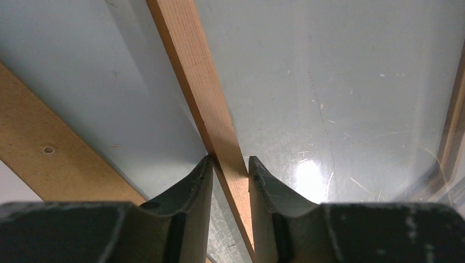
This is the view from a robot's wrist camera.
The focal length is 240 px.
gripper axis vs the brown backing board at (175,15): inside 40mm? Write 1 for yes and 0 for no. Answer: 0
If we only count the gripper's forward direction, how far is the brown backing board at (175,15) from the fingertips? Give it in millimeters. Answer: approx. 24mm
